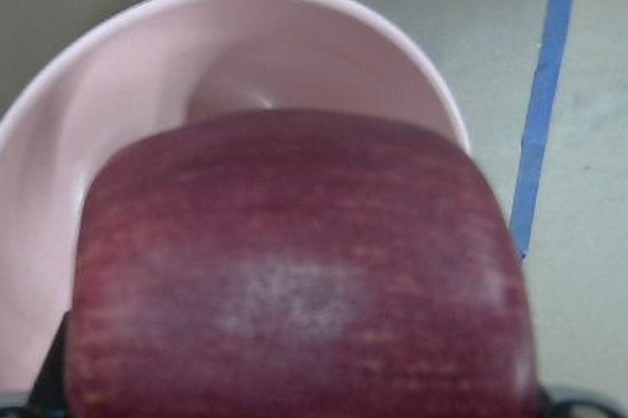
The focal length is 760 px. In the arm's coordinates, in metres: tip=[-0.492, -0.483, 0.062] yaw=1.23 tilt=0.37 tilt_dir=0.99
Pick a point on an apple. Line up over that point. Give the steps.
Apple: at (298, 363)
Going straight down, the gripper lands at: (271, 346)
Offset right in the picture ≈ -0.016 m, after correcting for the viewing angle (in raw pixels, the point is right of the landing spot)
Offset up in the picture ≈ 0.025 m, after correcting for the viewing angle (in raw pixels, the point is below the landing spot)
Picture right, in the arm's axes = (cos(yaw), sin(yaw)) = (cos(1.23), sin(1.23)) = (0.334, 0.942)
Picture up, in the arm's axes = (-sin(yaw), cos(yaw)) = (-0.942, 0.334)
Move = offset right * picture right + offset up * picture up = -0.016 * (0.334, 0.942) + 0.025 * (-0.942, 0.334) = (-0.029, -0.007) m
Goal = tip + move = (-0.492, -0.483) + (-0.029, -0.007) = (-0.521, -0.490) m
Distance to move = sqrt((-0.029)^2 + (-0.007)^2) = 0.030 m
Lined up before moving (within 0.02 m)? 0.030 >= 0.02, so no
